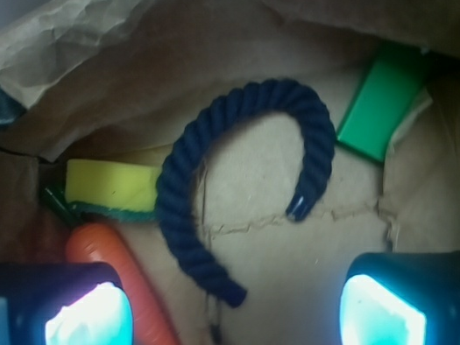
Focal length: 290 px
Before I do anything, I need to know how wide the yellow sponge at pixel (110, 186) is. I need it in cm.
about 2.8 cm

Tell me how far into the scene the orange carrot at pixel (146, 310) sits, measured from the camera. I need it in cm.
about 15.3 cm

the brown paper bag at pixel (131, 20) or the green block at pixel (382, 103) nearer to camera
the brown paper bag

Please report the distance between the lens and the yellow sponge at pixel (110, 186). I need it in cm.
about 14.6 cm

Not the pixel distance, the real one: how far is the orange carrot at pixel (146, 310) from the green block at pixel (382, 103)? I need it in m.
about 0.170 m

